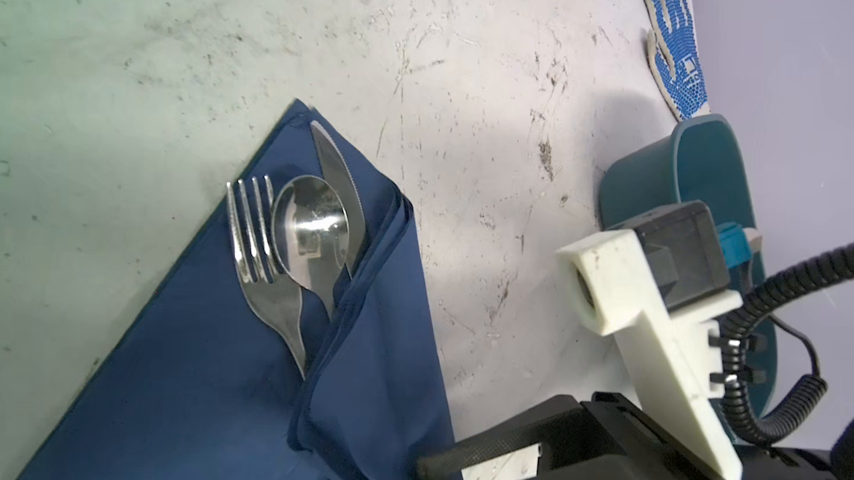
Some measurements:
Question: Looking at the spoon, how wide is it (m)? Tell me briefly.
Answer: Probably around 0.033 meters.

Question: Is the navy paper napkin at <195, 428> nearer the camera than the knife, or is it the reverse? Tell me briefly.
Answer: The navy paper napkin.

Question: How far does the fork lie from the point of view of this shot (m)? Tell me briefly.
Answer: About 0.171 meters.

